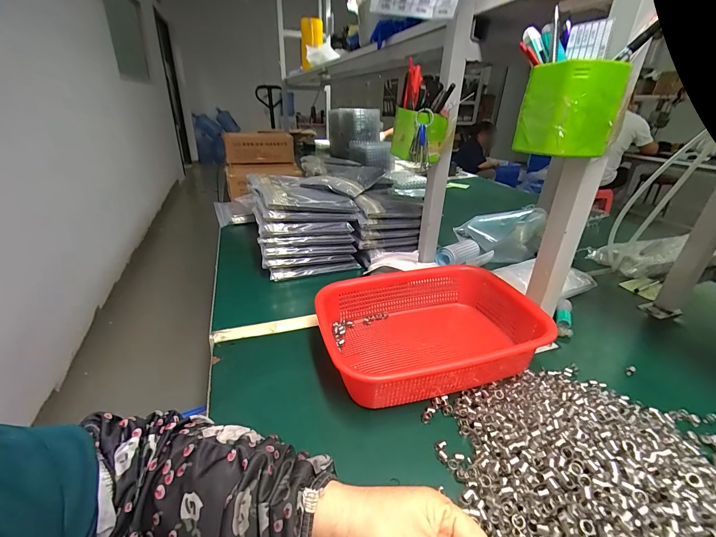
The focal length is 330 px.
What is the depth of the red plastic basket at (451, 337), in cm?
45.6
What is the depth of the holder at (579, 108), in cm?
33.2
